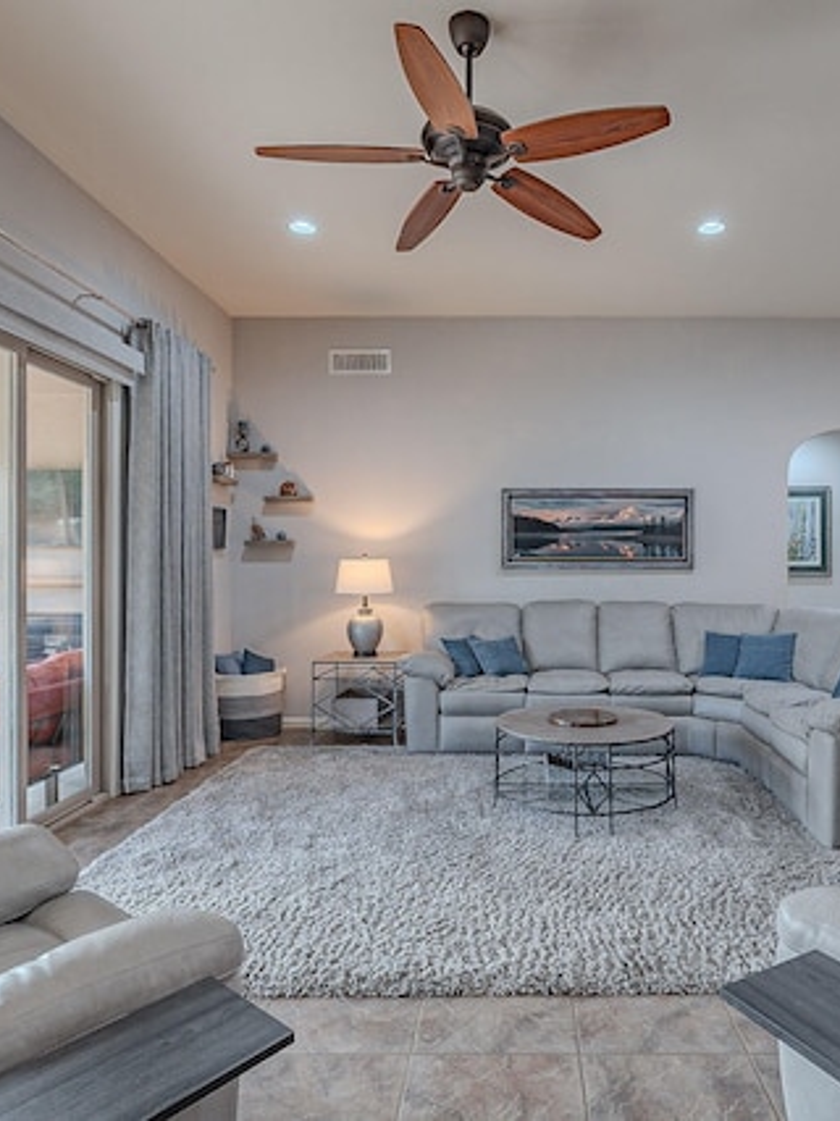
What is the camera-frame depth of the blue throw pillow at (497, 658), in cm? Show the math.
Opposite edges: (468, 637), (527, 673)
Actual size parallel to the image plane ≈ 45.6 cm
Size in the image = √((527 - 468)² + (673 - 637)²) = 69 px
Focal length ≈ 740 px
Depth = focal length × actual size / size in the image = 740 × 45.6 / 69 = 489.0 cm
